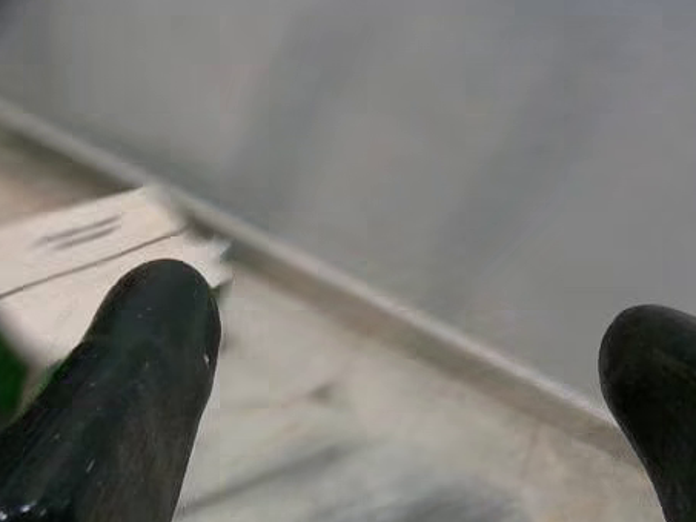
Depth-wise, which is further back, the surface at (x=389, y=330) or the surface at (x=160, y=234)?
Answer:
surface at (x=389, y=330)
distance from camera to the surface at (x=289, y=455) (meters)? Leave out the unit.
Answer:
0.898
Quick one: depth of the surface at (x=338, y=464) (meters)? Leave out the unit.
Answer:
0.917
Which of these is closer to the viewer: the surface at (x=678, y=117) or the surface at (x=198, y=102)?
Answer:
surface at (x=678, y=117)
Determine whether the surface at (x=351, y=52) is located at a distance greater than 2 m from the camera.
Answer:
No
Calculate the distance from the surface at (x=338, y=464) to the surface at (x=160, y=234). (in meters) Leave out the unit.
Answer:
0.420
Calculate the distance from the surface at (x=198, y=102) to the surface at (x=351, y=52). (in meters) Leave out the unit.
Answer:
0.235
Give the 3D distance separating the surface at (x=678, y=117) and the surface at (x=389, y=330). (in meters) Leave out the unit.
Answer:
0.555
